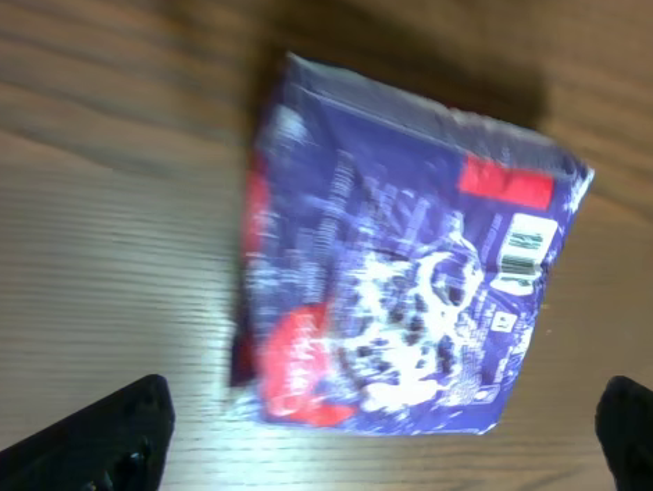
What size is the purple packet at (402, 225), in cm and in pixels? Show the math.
Physical size ≈ 12.3 cm
Edges: (336, 427), (442, 106)
Size in pixels = √((442 - 336)² + (427 - 106)²) = 338 px
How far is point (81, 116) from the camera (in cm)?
16.1
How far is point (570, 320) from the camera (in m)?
0.263
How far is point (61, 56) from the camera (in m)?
0.153
